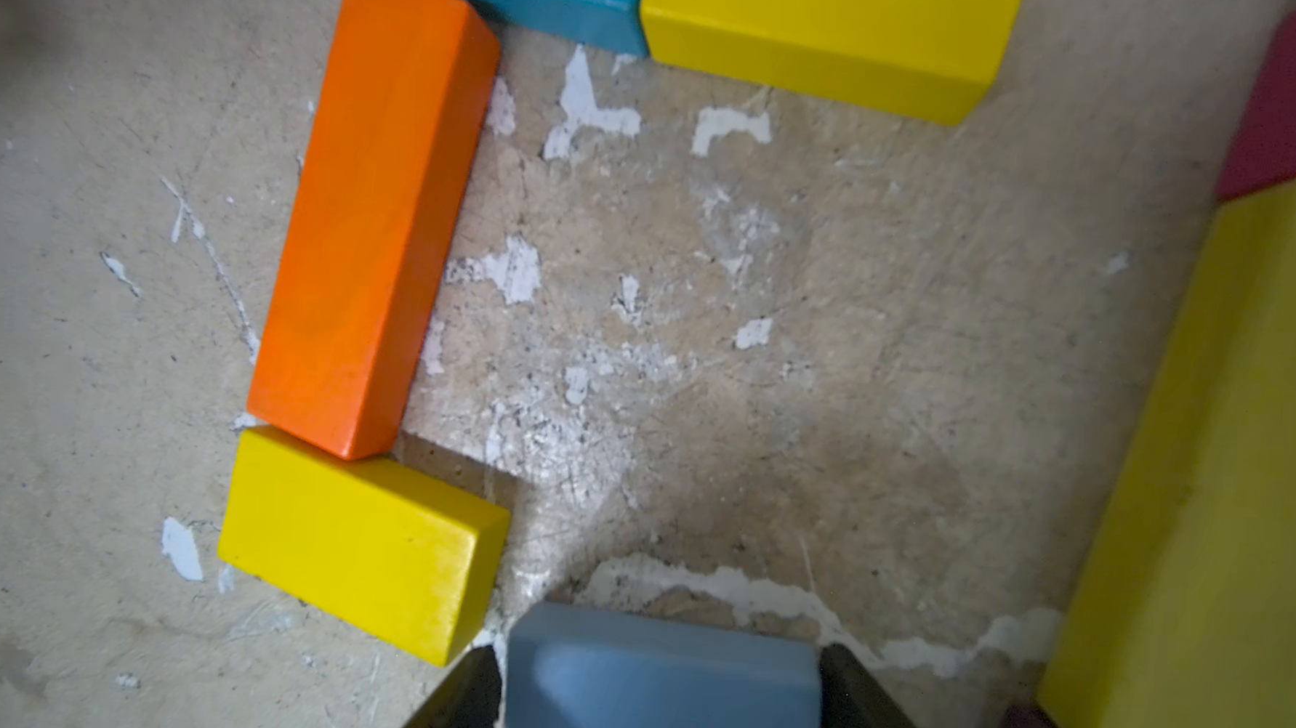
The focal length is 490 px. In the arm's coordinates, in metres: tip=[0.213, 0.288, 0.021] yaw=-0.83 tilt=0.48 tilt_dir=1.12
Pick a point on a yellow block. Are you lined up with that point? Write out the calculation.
Yellow block: pixel (1204, 490)
Going straight down, the gripper lands at: (654, 674)
Error right in the image ≈ 0.086 m
Error up in the image ≈ 0.038 m
Image right, in the arm's axes = (cos(yaw), sin(yaw)) = (cos(-0.83), sin(-0.83)) = (0.675, -0.738)
Image up, in the arm's axes = (-sin(yaw), cos(yaw)) = (0.738, 0.675)
Move = error right · image right + error up · image up = 0.086 · (0.675, -0.738) + 0.038 · (0.738, 0.675) = (0.086, -0.038) m
Goal = tip + move = (0.213, 0.288) + (0.086, -0.038) = (0.299, 0.250) m
Distance to move = √(0.086² + (-0.038)²) = 0.094 m
Lined up (within 0.02 m)? 0.094 ≥ 0.02, so no
